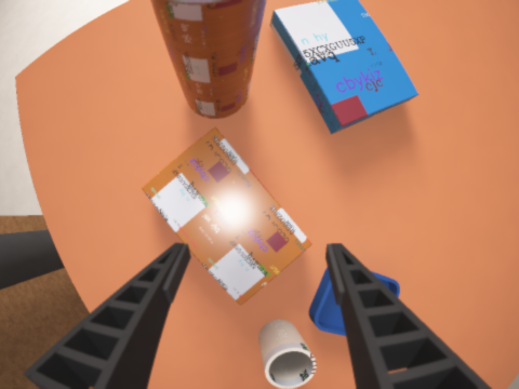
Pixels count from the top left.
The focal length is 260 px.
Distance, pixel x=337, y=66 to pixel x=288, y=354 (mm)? 240
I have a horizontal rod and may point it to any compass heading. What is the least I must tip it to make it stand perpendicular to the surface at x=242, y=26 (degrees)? 0
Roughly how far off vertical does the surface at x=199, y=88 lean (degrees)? 0
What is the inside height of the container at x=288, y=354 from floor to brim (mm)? 47
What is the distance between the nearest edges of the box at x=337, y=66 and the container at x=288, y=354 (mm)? 159
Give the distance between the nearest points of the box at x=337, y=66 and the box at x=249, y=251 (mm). 75
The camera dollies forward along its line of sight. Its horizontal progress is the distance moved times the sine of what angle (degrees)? 7
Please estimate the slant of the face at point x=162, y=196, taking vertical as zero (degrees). 90
